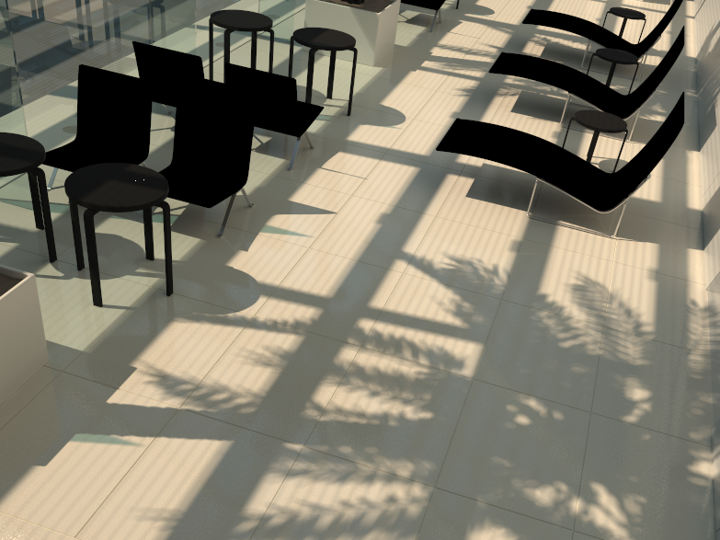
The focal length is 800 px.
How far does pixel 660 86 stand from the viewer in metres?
12.0

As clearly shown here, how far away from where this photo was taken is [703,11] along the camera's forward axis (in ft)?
49.8

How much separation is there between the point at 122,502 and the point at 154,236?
2.91 m

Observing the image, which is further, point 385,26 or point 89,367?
point 385,26

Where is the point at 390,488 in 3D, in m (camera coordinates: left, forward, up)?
(-0.18, 4.50, -1.25)

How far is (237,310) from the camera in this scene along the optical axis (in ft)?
19.3

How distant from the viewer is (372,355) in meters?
5.59

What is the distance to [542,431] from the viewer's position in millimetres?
5087

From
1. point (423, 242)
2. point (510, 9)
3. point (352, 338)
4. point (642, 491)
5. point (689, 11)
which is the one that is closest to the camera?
point (642, 491)

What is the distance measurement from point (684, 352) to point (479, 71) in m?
6.38

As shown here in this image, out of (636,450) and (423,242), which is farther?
(423,242)

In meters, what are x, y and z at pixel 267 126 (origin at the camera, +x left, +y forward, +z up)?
(0.89, 8.04, 1.35)

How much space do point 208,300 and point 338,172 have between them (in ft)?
8.67

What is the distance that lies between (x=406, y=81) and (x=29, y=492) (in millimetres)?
7851

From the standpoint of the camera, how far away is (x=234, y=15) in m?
9.47

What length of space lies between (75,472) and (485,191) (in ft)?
16.8

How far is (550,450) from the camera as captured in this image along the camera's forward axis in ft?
16.2

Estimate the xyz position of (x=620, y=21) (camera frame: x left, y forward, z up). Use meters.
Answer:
(-4.56, 14.97, 4.27)

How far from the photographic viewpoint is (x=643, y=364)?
19.3ft

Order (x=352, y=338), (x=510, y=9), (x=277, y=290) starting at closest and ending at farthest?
(x=352, y=338) → (x=277, y=290) → (x=510, y=9)

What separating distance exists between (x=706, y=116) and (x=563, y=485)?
7324 mm

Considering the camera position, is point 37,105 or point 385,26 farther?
point 385,26

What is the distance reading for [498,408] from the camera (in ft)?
17.2
